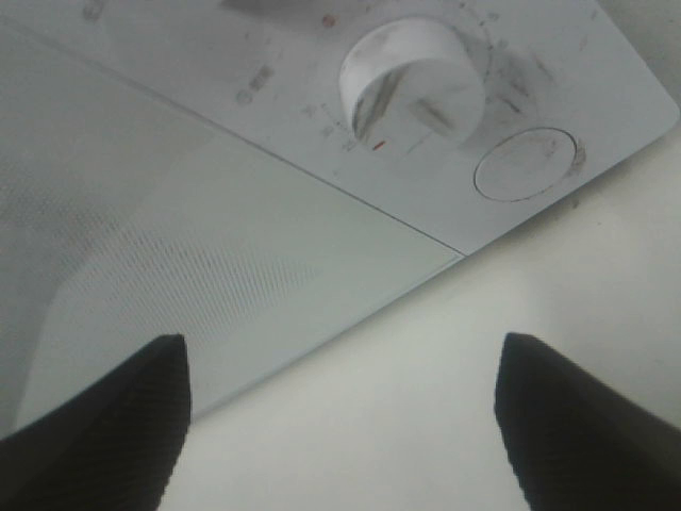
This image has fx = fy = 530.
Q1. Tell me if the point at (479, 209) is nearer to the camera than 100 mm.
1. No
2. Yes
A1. 1

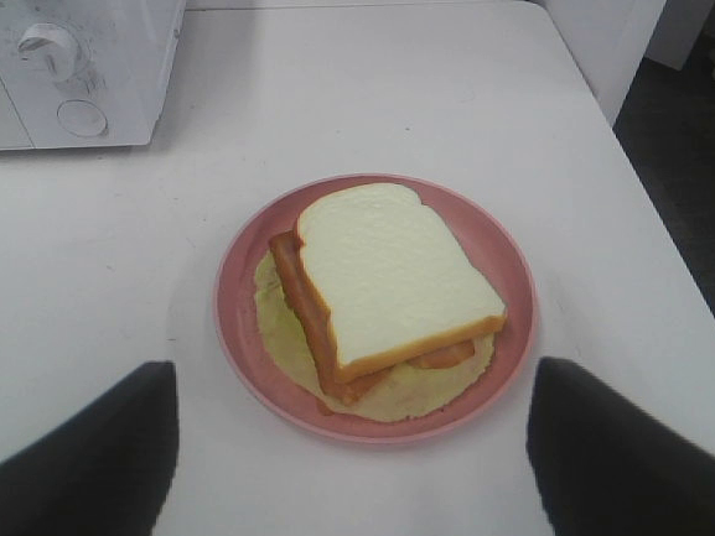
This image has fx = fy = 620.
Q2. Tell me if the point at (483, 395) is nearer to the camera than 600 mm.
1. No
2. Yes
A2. 2

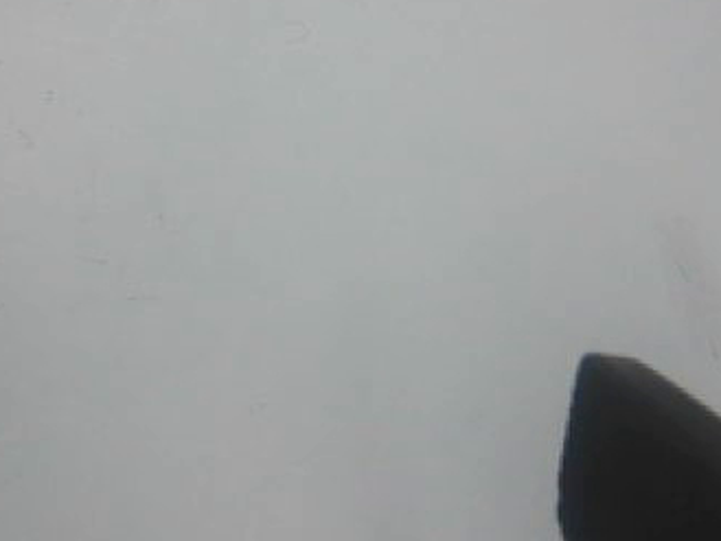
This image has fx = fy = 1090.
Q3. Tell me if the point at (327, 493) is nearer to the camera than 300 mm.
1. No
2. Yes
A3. 1

